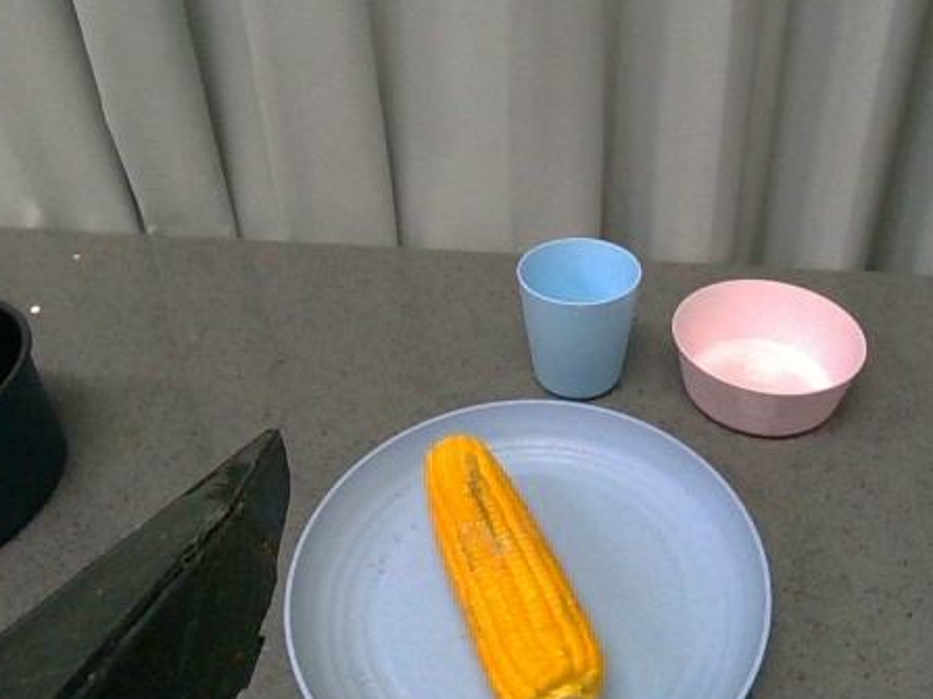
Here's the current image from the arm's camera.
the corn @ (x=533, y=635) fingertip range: 267 mm
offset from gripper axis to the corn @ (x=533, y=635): left: 14 mm, then down: 228 mm
